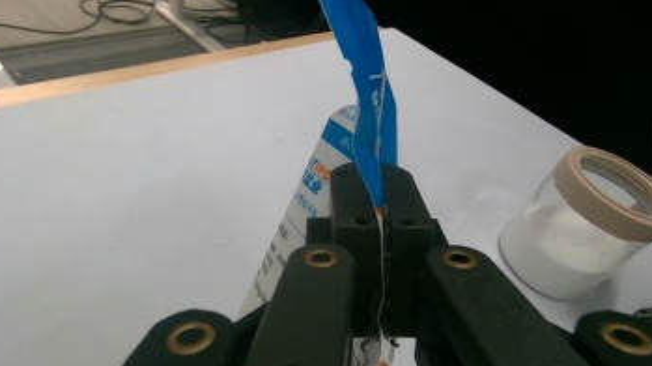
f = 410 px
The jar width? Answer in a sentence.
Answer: To fit around the jar, the fingers should spread 7 cm.
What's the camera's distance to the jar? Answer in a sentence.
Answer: The distance from the camera to the jar is 26 cm.
